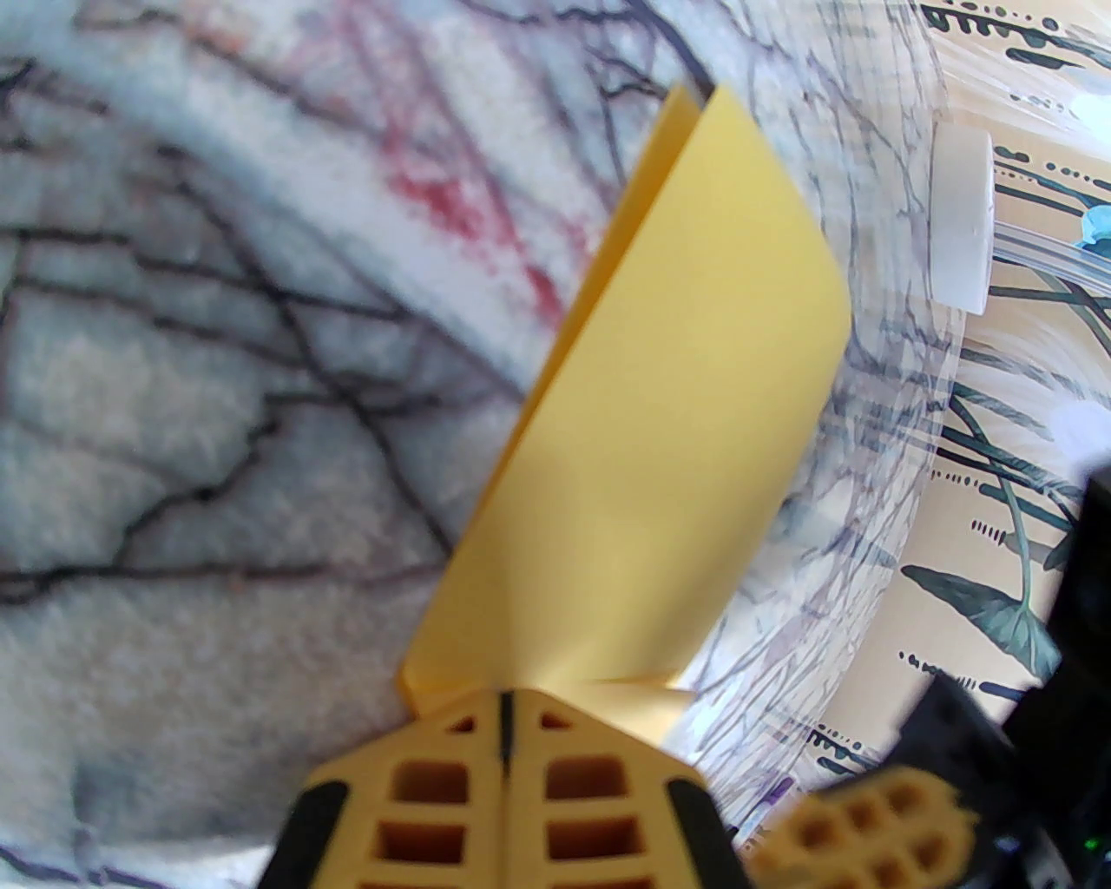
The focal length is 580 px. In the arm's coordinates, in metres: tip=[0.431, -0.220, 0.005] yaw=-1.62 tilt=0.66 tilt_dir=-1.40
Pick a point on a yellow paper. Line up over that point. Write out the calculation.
Yellow paper: at (638, 486)
Where the gripper would land: (472, 694)
Gap right in the image: about 0.032 m
Gap up in the image: about 0.033 m
Image right, in the arm's axes = (cos(yaw), sin(yaw)) = (cos(-1.62), sin(-1.62)) = (-0.049, -0.999)
Image up, in the arm's axes = (-sin(yaw), cos(yaw)) = (0.999, -0.049)
Move = gap right * image right + gap up * image up = 0.032 * (-0.049, -0.999) + 0.033 * (0.999, -0.049) = (0.031, -0.034) m
Target = tip + move = (0.431, -0.220) + (0.031, -0.034) = (0.462, -0.254) m
Distance to move = sqrt(0.031^2 + (-0.034)^2) = 0.046 m
Lined up before the move (within 0.02 m)? 0.046 >= 0.02, so no
